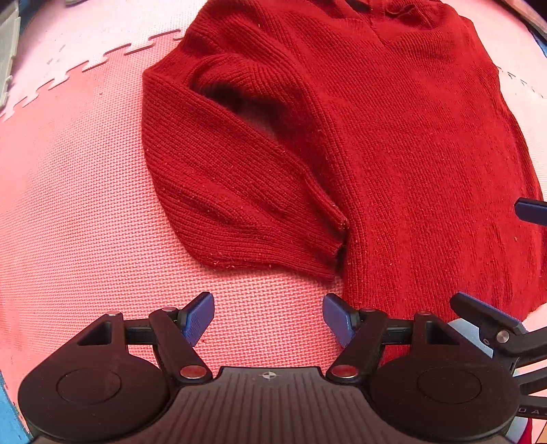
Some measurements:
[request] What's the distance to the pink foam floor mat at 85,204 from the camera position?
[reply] 22.5 cm.
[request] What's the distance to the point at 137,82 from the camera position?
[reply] 23.7 cm.
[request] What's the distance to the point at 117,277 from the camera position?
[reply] 22.2 cm.
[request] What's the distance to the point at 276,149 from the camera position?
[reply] 21.9 cm.
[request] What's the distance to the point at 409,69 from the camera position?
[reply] 24.3 cm.
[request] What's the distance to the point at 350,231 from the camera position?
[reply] 21.0 cm.
